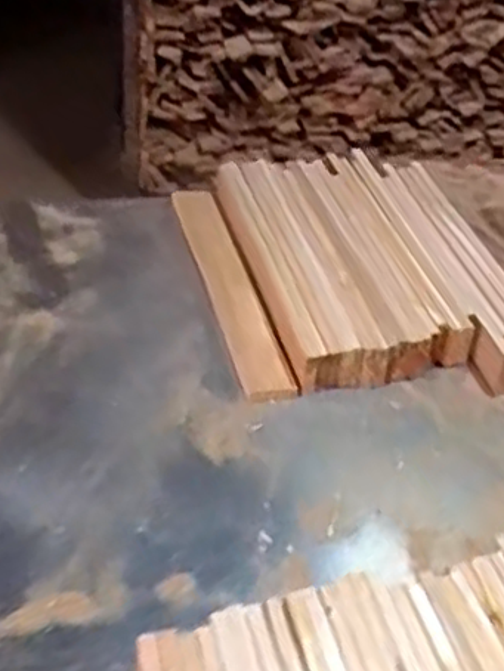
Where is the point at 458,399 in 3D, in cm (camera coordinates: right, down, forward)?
(25.1, 7.8, 107.3)

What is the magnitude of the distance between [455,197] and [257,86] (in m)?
1.088

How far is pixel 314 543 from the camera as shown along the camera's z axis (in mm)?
880

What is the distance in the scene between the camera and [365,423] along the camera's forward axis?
1030 mm

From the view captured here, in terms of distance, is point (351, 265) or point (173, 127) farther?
point (173, 127)

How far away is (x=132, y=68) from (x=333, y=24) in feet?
1.782

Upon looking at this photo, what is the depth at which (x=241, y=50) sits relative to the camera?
7.709 ft

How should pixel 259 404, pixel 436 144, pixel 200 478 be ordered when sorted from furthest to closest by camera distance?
pixel 436 144 → pixel 259 404 → pixel 200 478

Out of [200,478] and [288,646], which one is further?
[200,478]

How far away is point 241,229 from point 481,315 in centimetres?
38.1

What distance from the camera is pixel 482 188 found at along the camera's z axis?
1.539 m

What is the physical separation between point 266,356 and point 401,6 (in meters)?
1.646

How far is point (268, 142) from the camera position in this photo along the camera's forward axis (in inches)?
100.80

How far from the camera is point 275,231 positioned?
1288 mm

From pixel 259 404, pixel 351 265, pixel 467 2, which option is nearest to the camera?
pixel 259 404

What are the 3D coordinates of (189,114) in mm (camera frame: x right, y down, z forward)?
(-168, -601, 2451)

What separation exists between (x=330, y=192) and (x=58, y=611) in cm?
76.7

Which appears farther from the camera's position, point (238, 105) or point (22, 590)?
point (238, 105)

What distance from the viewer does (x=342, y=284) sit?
3.922 ft

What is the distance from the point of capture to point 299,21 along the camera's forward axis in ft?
7.679

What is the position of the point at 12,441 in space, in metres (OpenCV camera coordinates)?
(-0.250, 0.111, 0.961)

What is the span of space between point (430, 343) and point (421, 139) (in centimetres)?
170.9

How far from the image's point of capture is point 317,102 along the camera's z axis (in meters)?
2.510
